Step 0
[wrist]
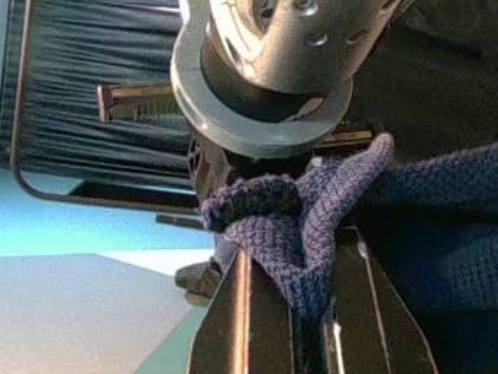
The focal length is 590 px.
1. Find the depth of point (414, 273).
94mm
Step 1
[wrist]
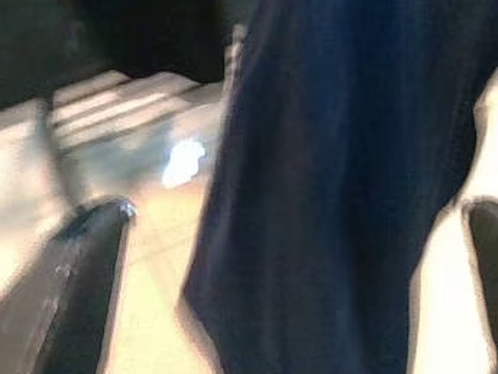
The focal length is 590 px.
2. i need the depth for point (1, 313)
75mm
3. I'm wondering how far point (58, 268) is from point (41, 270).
2mm
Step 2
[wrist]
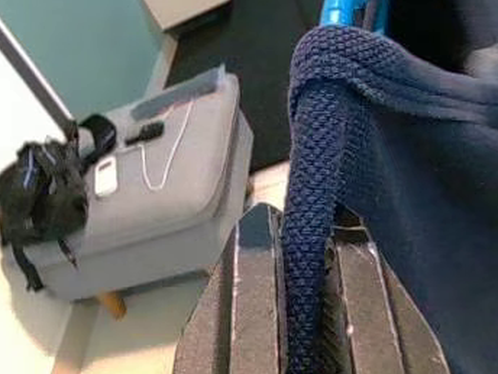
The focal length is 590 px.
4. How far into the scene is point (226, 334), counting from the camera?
74mm
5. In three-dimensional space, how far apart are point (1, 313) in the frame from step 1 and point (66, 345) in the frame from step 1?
9mm
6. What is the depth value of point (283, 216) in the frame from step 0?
85mm
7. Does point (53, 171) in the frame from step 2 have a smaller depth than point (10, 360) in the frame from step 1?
No
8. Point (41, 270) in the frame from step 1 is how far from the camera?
81mm
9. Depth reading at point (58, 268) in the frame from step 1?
81mm
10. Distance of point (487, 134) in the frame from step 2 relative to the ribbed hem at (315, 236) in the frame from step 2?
56mm
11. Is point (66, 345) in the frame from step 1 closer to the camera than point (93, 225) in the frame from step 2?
Yes
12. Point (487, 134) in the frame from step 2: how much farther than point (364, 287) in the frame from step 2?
42mm
